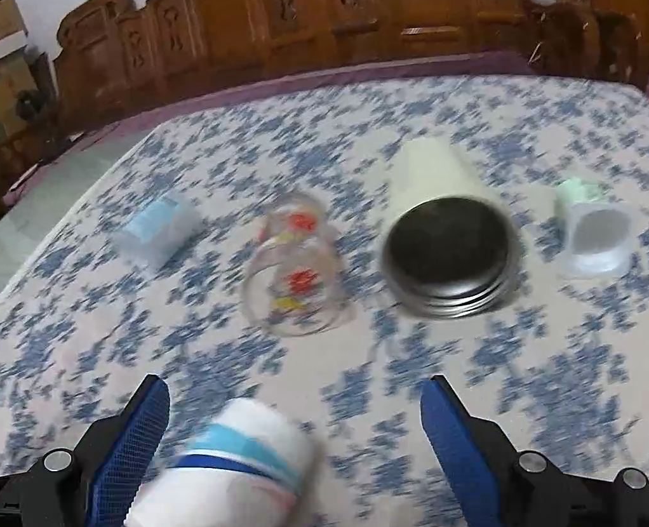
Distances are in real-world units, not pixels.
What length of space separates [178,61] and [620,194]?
1.555m

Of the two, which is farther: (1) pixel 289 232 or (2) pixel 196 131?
(2) pixel 196 131

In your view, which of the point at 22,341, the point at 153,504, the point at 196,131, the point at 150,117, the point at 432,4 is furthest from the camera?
the point at 150,117

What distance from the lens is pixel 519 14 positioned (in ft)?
3.119

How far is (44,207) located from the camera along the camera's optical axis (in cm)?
64.8

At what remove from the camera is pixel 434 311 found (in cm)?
25.3

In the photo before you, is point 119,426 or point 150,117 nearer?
point 119,426

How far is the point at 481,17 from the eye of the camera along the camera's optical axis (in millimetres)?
1000

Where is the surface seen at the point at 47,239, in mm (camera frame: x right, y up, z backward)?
(-438, 44, -509)

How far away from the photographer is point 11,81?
52.60 inches

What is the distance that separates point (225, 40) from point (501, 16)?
3.222ft

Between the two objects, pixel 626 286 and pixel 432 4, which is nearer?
pixel 626 286

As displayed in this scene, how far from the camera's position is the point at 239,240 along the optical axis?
37.1 cm

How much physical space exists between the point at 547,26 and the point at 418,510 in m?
1.085

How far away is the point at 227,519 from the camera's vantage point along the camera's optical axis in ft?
0.452

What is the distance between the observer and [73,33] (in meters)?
1.364

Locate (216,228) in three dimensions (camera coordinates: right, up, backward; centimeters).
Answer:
(-11.2, 3.7, -39.6)

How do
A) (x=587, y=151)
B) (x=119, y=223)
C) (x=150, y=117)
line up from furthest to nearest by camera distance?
(x=150, y=117)
(x=119, y=223)
(x=587, y=151)

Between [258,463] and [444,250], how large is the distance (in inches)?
7.01

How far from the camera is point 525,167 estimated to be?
1.197 feet

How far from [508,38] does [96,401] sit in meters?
1.363

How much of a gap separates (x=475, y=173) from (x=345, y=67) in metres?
1.114

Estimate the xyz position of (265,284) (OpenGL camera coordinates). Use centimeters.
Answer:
(-4.8, -1.7, -31.6)
